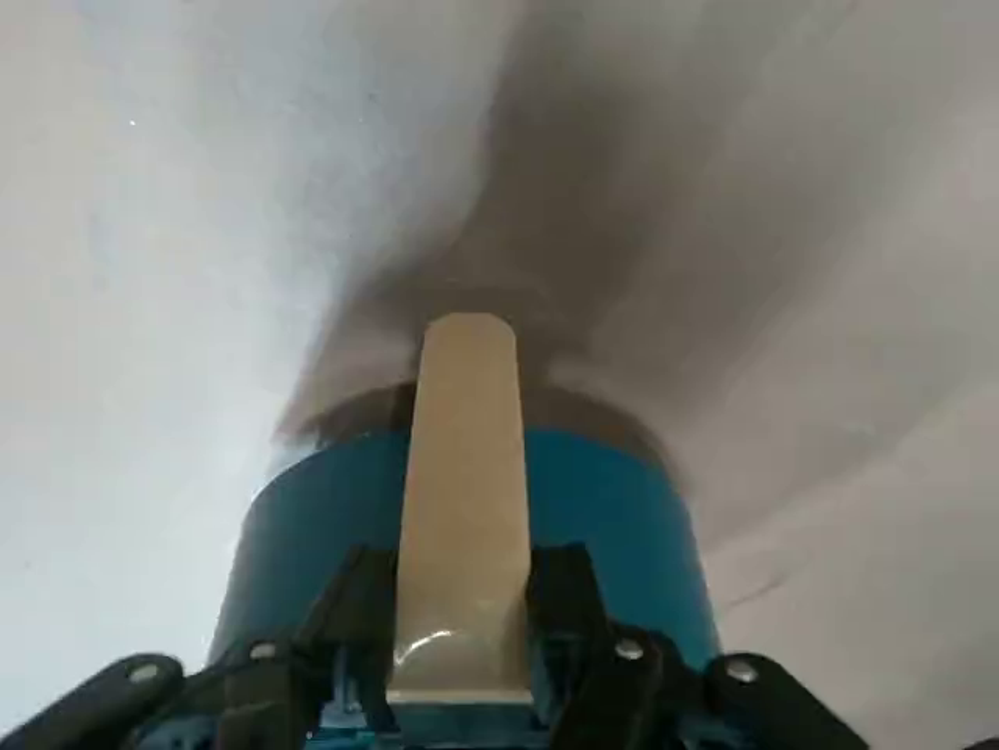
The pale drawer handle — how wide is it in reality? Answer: 0.028m
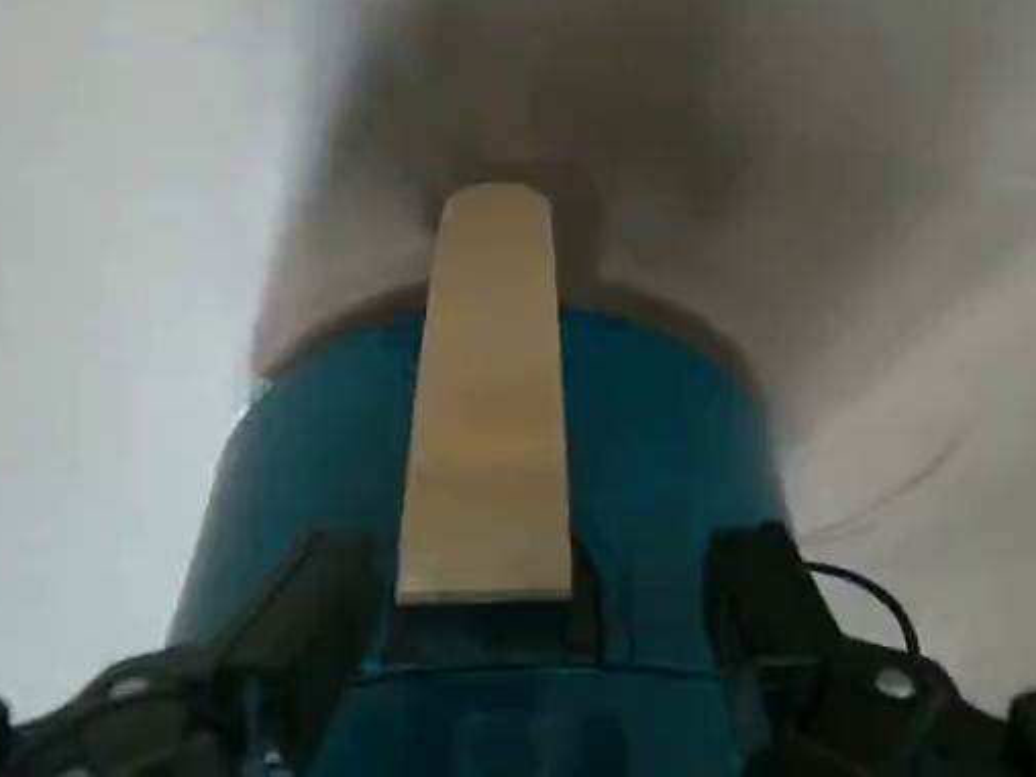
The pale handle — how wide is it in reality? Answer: 0.034m
